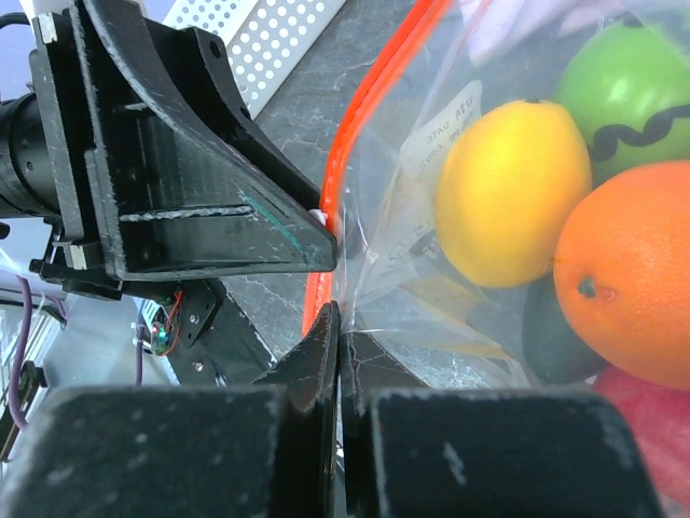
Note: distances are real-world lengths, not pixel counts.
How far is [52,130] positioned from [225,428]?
16.0 centimetres

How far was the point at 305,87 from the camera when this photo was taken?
46.1 centimetres

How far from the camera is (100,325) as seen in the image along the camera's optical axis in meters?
0.636

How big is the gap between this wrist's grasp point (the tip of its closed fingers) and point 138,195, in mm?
85

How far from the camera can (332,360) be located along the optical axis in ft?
0.314

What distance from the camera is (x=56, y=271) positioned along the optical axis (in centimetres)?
38.5

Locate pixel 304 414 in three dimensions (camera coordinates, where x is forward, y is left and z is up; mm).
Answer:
(42, 4, -15)

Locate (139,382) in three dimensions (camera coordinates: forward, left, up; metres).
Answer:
(0.515, 0.253, -0.150)

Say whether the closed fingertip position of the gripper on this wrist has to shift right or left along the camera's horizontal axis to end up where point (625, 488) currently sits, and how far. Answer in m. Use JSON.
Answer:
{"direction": "right", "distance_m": 0.022}

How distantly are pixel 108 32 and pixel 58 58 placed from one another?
0.029 m

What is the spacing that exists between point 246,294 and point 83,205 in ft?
0.934

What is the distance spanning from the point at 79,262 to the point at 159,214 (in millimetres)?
33

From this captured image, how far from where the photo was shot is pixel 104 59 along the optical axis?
0.461 feet

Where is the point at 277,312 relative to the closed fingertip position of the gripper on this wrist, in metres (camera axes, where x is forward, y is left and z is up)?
(0.247, 0.061, -0.032)

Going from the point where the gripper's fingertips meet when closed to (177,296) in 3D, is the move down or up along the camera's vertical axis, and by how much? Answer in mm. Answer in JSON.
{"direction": "down", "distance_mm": 25}

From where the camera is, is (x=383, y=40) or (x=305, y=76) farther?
(x=305, y=76)

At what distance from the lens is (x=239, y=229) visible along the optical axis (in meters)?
0.152

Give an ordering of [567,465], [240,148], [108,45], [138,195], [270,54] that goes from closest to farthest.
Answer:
[567,465] < [108,45] < [138,195] < [240,148] < [270,54]

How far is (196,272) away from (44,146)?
0.266 ft

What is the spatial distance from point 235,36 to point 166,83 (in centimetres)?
33.7

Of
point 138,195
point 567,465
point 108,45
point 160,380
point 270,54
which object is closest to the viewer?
point 567,465

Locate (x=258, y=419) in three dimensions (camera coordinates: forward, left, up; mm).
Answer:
(33, 7, -12)

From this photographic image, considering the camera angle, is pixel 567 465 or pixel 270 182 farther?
pixel 270 182

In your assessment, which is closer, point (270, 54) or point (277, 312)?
point (277, 312)

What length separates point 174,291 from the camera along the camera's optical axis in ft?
1.620

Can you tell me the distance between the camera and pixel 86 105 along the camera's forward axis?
0.157 meters

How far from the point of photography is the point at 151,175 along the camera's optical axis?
0.157 m
